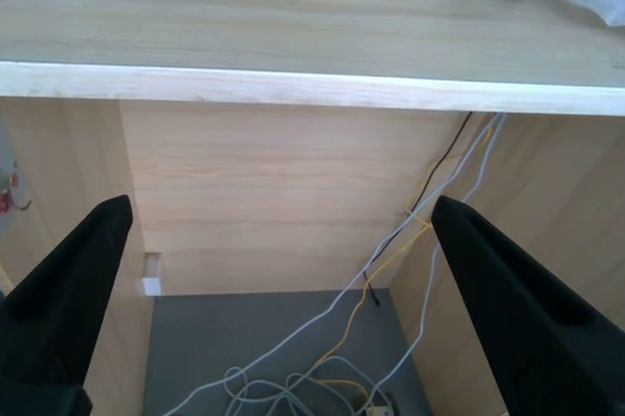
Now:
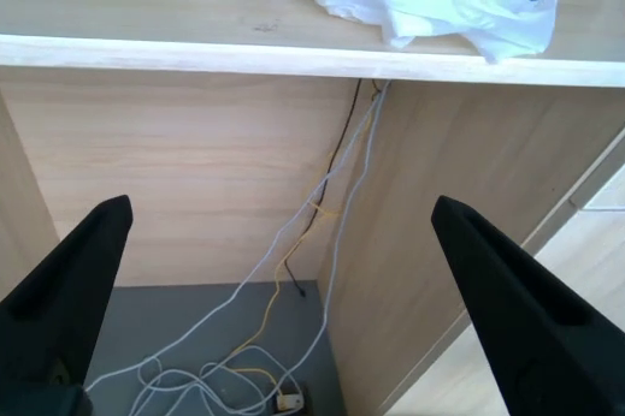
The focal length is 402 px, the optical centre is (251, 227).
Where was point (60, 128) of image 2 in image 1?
[172, 138]
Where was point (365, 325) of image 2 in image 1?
[467, 337]
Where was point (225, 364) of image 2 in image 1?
[310, 375]
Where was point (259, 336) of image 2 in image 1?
[341, 346]
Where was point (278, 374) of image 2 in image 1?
[367, 386]
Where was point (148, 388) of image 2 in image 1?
[237, 400]
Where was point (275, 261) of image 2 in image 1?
[353, 270]
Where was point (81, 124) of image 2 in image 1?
[193, 135]
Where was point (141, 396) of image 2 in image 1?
[231, 407]
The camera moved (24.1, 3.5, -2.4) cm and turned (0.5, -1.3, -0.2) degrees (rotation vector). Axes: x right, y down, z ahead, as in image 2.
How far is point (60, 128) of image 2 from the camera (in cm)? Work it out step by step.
Same point in image 1: (172, 138)
Lens distortion: small
Without the rotation = (172, 138) rotated by (-0.5, 1.3, 0.2) degrees = (182, 142)
Parallax in x = 182 - 60 = 122 px
Pixels from centre = 182 - 251 = -69 px
Depth = (focal length * move right - pixels from centre * move ahead) / parallax = (402 * 24.1 - (-69) * (-2.4)) / 122 = (9688.2 - 165.6) / 122 = 9522.6 / 122 = 78.1 cm
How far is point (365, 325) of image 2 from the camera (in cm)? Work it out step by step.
Same point in image 1: (467, 337)
Lens distortion: small
Without the rotation = (467, 337) rotated by (-0.5, 1.3, 0.2) degrees = (479, 343)
Parallax in x = 479 - 365 = 114 px
Pixels from centre = 479 - 251 = 228 px
Depth = (focal length * move right - pixels from centre * move ahead) / parallax = (402 * 24.1 - 228 * (-2.4)) / 114 = (9688.2 - (-547.2)) / 114 = 10235.4 / 114 = 89.8 cm
